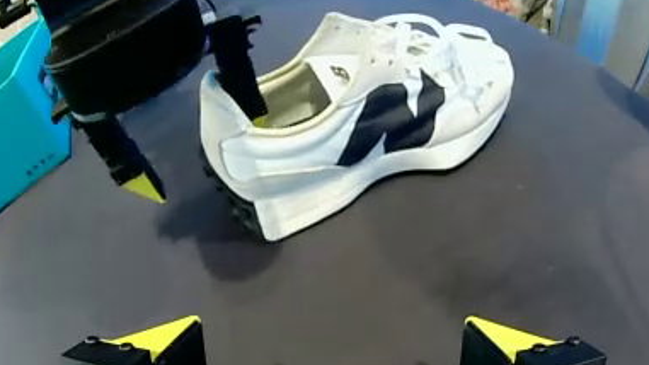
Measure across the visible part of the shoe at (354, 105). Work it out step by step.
Physical size ≈ 12.5 cm
Opposite edges: (321, 24), (383, 175)
Size in the image = sqrt((383 - 321)^2 + (175 - 24)^2) = 163 px
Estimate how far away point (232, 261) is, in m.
0.27
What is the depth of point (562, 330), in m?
0.20
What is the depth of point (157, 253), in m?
0.28
